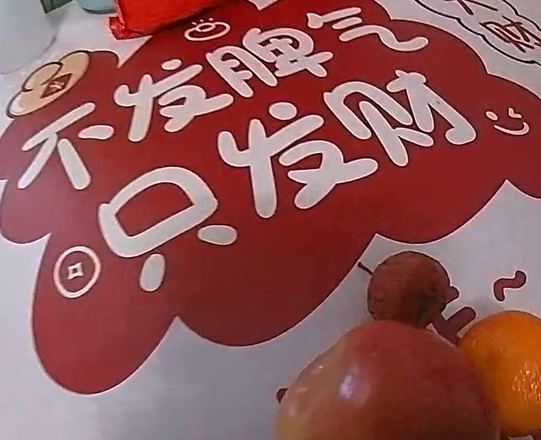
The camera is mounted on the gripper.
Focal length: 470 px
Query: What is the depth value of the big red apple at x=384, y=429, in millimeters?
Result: 106 mm
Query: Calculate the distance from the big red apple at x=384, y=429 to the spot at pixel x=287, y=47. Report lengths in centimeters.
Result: 27.0 cm
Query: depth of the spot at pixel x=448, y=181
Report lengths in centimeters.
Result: 22.8 cm
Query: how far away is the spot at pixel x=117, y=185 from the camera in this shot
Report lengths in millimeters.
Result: 249 mm
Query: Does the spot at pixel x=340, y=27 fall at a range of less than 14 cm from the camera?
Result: no
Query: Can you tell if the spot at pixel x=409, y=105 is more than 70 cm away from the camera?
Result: no
